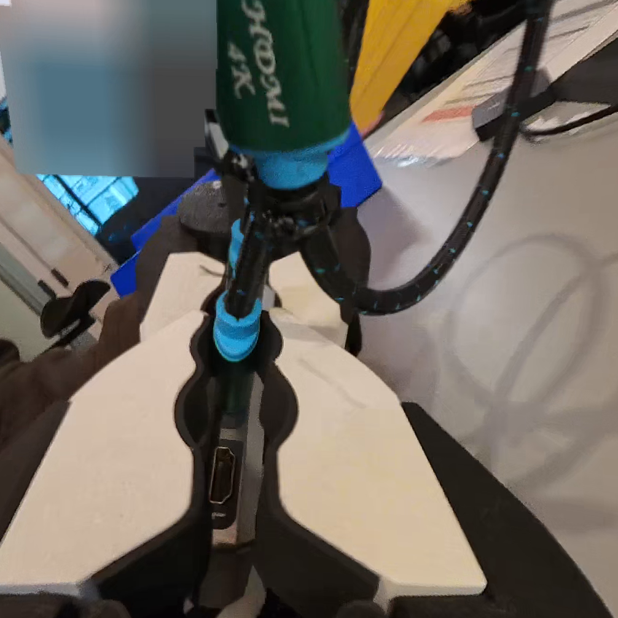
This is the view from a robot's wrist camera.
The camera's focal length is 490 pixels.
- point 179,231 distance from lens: 219 millimeters
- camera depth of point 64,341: 674 millimeters
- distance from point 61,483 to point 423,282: 103 millimeters
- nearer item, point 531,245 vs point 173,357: point 173,357
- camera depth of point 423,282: 141 millimeters
